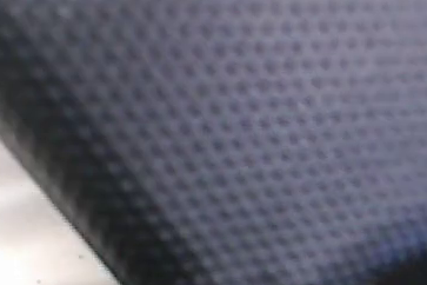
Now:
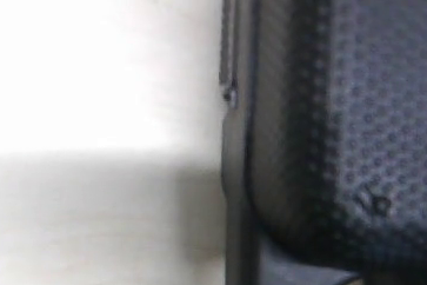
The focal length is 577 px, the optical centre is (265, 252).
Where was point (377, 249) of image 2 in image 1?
moved
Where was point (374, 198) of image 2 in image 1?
moved
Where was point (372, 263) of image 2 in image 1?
moved
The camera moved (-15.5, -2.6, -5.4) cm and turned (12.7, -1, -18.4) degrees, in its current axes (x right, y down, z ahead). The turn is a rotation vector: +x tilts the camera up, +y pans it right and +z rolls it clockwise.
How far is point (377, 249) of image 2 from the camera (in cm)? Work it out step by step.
Match in image 1: it moved, so can't triangulate
Estimated depth ≈ 8.5 cm
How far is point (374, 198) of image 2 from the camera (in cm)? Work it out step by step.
Match in image 1: it moved, so can't triangulate
Estimated depth ≈ 8.3 cm
